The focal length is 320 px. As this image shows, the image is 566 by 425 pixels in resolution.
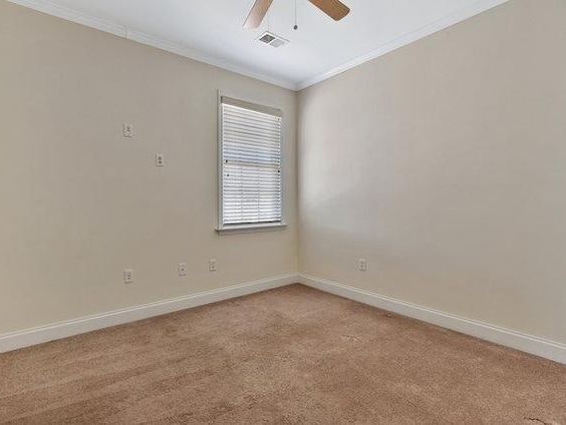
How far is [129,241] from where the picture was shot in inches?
112

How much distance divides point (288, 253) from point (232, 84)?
2.18m

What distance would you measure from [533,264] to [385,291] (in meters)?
1.28

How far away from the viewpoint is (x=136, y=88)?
2861 millimetres

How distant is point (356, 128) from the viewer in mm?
3490

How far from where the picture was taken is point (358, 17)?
2.66 meters

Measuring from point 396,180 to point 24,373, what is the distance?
3.30m

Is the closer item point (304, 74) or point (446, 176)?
point (446, 176)

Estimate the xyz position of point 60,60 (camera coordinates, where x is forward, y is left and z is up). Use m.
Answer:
(2.47, 1.79, 1.22)

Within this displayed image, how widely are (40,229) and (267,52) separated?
2.63 meters

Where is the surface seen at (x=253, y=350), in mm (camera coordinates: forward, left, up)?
(2323, 220, -1020)

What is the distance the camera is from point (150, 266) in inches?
117

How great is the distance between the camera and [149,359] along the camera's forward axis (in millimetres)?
2165

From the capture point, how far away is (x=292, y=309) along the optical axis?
3202 millimetres

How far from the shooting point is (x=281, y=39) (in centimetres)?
296

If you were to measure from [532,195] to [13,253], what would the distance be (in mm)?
3836

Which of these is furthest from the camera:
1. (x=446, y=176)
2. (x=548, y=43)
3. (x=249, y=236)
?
(x=249, y=236)

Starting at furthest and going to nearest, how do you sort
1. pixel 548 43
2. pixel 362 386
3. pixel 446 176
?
pixel 446 176, pixel 548 43, pixel 362 386

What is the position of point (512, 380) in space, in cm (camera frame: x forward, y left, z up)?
(195, -139, -102)

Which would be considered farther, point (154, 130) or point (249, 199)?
point (249, 199)

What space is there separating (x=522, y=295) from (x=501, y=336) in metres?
0.35

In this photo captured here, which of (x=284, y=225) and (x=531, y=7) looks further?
(x=284, y=225)

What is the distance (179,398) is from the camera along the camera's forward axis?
5.71 ft
